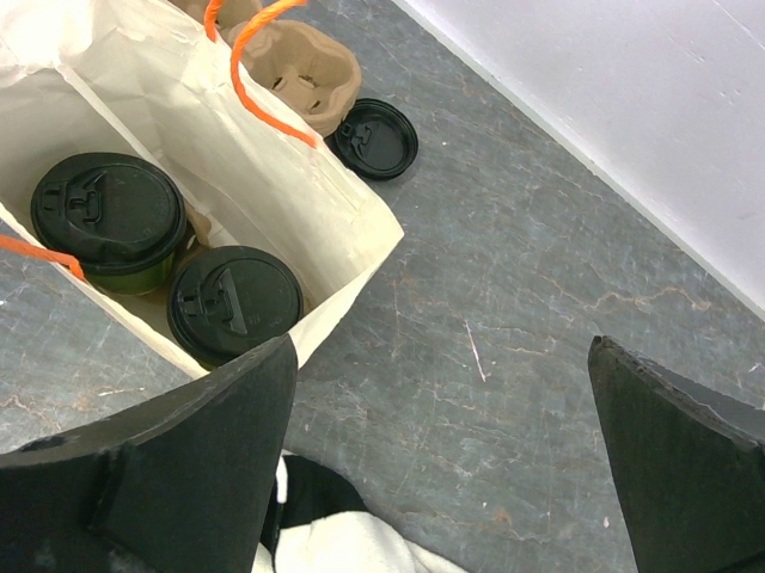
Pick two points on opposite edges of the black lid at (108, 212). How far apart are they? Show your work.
Physical span ≈ 8.3 cm
Edge pixels: (108, 153), (108, 273)
Apparent span = 273 − 153 = 120 px
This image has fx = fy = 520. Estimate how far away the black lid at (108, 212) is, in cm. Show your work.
Distance = focal length × physical span / apparent span = 520 × 8.3 / 120 = 36.0 cm
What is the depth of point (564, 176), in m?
0.674
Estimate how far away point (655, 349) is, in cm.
64.3
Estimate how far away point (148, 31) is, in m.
0.283
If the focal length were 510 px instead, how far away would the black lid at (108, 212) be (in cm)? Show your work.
Distance = focal length × physical span / apparent span = 510 × 8.3 / 120 = 35.3 cm
